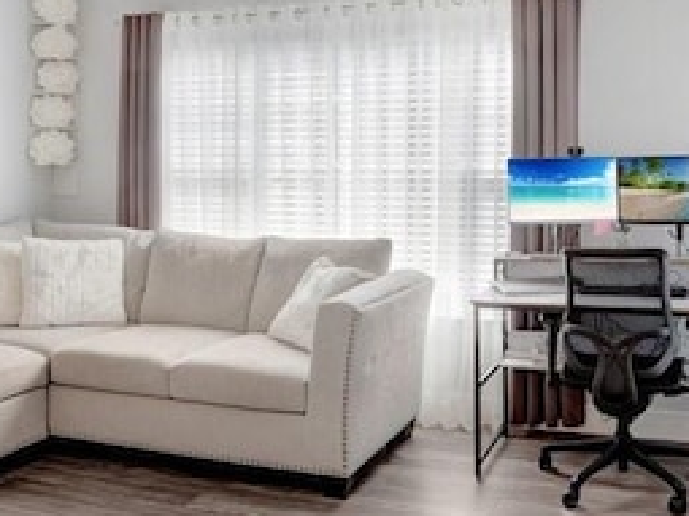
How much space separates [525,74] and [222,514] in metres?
2.18

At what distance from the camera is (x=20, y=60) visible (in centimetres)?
471

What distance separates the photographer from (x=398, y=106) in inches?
158

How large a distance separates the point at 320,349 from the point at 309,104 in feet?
4.93

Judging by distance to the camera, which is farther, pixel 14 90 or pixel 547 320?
pixel 14 90

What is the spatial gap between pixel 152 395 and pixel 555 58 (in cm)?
221

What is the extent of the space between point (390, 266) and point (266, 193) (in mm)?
846

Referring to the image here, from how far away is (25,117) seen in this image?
189 inches

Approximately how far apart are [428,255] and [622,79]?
1207 millimetres

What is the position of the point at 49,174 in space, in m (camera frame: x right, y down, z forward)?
(-1.65, -0.49, 4.96)

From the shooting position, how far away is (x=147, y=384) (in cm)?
350

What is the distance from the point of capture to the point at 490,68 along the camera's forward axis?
12.6 feet

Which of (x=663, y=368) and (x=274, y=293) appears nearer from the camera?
(x=663, y=368)

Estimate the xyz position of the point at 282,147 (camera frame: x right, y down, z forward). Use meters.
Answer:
(-0.31, -0.57, 4.31)

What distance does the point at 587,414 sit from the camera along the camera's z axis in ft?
12.7

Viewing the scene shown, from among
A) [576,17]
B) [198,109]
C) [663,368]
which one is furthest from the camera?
[198,109]

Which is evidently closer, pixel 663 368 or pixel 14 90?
pixel 663 368

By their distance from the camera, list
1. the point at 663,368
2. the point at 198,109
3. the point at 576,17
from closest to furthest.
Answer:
the point at 663,368
the point at 576,17
the point at 198,109

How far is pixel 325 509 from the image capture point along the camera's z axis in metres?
3.17

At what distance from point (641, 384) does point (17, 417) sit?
7.92 ft

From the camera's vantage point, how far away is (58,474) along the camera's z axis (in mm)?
3586

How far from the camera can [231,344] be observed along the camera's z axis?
3.66 metres

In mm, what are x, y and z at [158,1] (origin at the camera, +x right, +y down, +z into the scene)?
(-1006, -1404, 4597)
